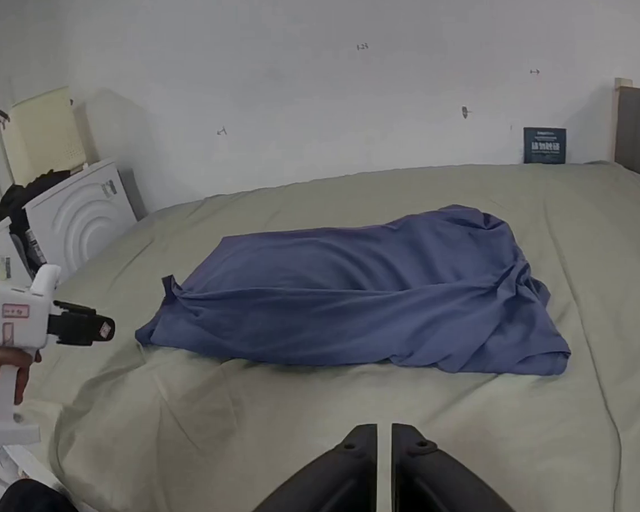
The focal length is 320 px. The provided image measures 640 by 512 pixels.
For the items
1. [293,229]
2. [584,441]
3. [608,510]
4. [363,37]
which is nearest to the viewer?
[608,510]

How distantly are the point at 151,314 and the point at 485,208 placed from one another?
0.717 m

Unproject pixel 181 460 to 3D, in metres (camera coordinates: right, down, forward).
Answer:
(-0.161, 0.210, 0.281)

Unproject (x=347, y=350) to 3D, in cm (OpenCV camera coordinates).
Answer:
(3.0, 11.0, 36.0)

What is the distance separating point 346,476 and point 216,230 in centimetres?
88.9

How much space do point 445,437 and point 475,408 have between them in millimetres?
44

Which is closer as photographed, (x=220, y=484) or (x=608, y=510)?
(x=608, y=510)

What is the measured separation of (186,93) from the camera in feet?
4.140

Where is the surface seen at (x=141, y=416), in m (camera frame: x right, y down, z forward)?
(-0.244, 0.197, 0.347)

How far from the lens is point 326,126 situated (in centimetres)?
118.2

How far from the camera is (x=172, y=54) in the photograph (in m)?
1.186

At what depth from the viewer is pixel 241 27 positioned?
106.6 centimetres

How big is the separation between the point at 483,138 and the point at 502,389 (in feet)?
3.414

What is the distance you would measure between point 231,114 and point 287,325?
1135 mm

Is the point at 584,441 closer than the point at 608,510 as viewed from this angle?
No

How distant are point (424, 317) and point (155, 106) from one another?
61.45 inches

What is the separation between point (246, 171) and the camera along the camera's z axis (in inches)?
53.75

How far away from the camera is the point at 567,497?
0.483 ft

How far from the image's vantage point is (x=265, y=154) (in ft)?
4.288

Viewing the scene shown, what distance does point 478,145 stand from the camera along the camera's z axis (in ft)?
3.422

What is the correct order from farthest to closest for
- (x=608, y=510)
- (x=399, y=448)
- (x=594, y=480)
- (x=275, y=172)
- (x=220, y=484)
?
(x=275, y=172) → (x=220, y=484) → (x=594, y=480) → (x=608, y=510) → (x=399, y=448)

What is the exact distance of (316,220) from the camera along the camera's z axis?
2.524 ft

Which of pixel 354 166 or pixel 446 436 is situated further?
pixel 354 166
